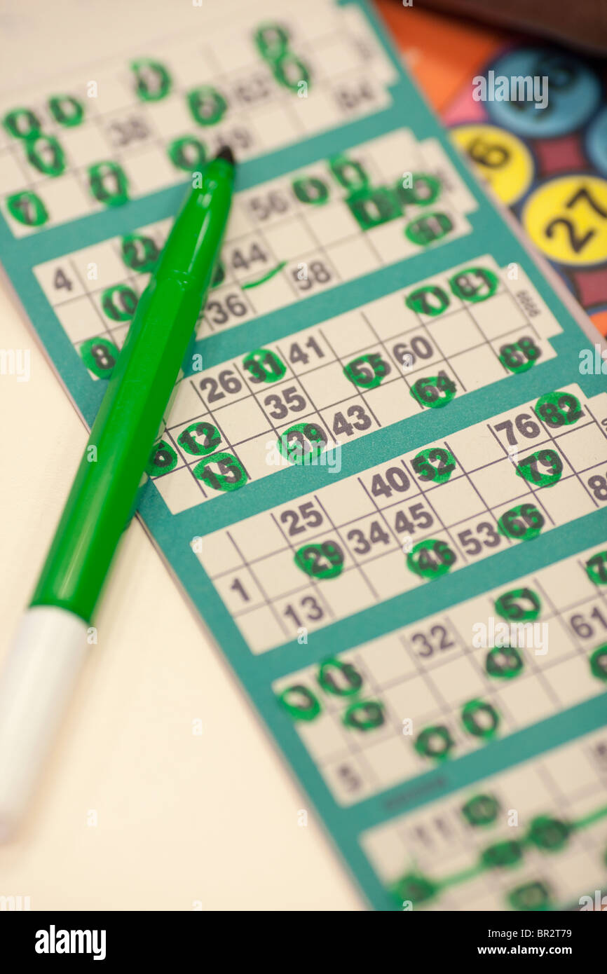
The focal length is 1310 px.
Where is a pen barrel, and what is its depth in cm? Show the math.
Location: (137, 405)
Endpoints: (62, 604), (222, 160)
Size in the image = √((222 − 62)² + (604 − 160)²) = 472 px
Actual size ≈ 8.7 cm
Depth = focal length × actual size / size in the image = 1310 × 8.7 / 472 = 24.1 cm
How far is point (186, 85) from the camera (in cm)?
27.6
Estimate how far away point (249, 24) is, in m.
0.28
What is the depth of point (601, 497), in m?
0.25
